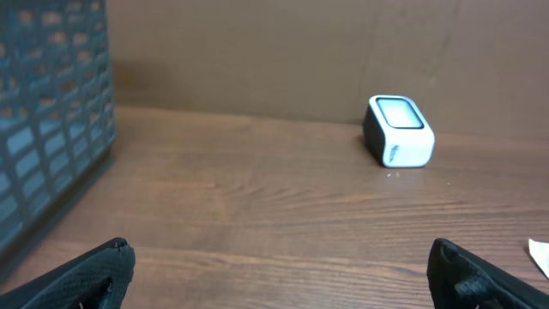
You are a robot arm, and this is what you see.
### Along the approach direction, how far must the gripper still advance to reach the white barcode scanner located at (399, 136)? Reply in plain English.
For the fingertips to be even with the white barcode scanner located at (399, 136), the arm must advance 35.3 cm.

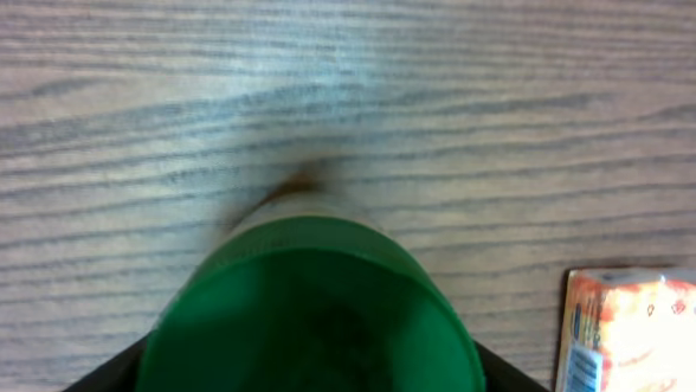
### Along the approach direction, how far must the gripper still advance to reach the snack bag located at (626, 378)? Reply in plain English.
For the fingertips to be even with the snack bag located at (626, 378), the arm must advance 3.2 cm.

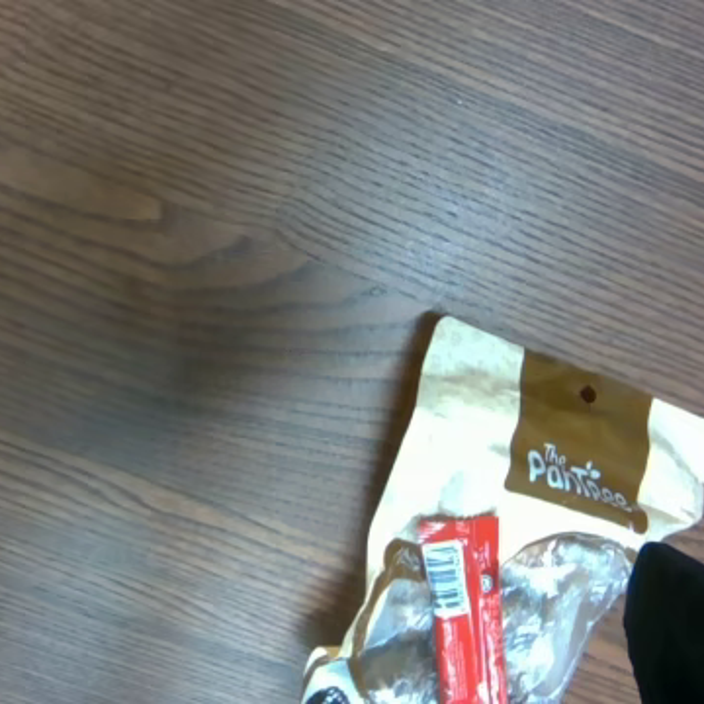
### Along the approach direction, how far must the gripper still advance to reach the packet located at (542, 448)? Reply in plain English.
For the fingertips to be even with the packet located at (542, 448), the arm must advance 14.9 cm.

